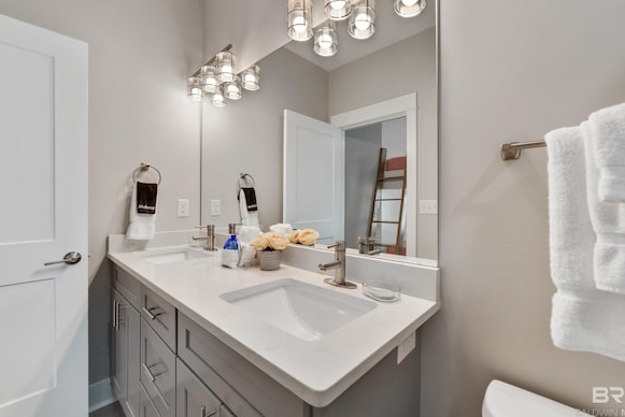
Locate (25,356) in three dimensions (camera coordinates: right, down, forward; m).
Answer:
(-1.27, 0.66, 1.28)

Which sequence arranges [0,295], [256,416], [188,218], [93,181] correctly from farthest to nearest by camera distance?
[188,218]
[93,181]
[0,295]
[256,416]

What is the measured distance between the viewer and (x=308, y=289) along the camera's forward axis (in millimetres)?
1024

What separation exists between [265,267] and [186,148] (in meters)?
1.21

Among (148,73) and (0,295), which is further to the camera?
(148,73)

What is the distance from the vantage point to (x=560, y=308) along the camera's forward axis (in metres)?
0.51

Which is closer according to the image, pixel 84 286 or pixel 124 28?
pixel 84 286

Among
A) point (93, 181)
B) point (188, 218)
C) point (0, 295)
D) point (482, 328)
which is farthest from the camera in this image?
point (188, 218)

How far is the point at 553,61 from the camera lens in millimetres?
655

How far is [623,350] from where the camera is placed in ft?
1.55

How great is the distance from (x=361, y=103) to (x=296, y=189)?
0.50 meters

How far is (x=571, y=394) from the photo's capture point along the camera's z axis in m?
0.64

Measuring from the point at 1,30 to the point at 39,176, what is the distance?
2.03 feet

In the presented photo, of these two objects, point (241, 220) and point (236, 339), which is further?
point (241, 220)

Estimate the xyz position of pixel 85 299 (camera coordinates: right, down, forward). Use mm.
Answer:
(-1136, 455, 1434)

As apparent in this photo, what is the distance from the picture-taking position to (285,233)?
4.47 ft

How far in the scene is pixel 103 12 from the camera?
66.0 inches

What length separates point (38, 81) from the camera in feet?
4.21

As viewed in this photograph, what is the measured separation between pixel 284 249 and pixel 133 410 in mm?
999

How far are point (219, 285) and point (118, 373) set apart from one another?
108cm

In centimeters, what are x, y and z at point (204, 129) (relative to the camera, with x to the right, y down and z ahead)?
(-77, -57, 201)

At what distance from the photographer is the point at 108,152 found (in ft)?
5.46

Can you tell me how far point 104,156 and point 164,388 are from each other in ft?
4.39
